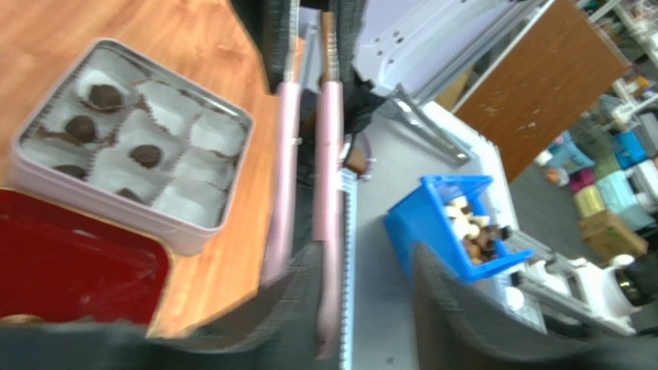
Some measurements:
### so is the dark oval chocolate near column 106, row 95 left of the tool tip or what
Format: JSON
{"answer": true}

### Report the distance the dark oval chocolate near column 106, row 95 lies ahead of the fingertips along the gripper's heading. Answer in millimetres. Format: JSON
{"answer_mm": 282}

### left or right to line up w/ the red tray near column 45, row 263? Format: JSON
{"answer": "left"}

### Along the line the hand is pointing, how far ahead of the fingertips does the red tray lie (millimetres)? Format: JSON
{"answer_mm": 99}

